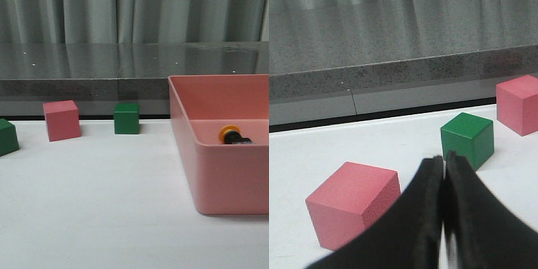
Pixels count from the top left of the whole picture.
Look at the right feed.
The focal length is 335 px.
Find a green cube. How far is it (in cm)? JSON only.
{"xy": [468, 139], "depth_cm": 39.2}
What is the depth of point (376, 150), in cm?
47.6
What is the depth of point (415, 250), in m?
0.064
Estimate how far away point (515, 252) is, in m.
0.064
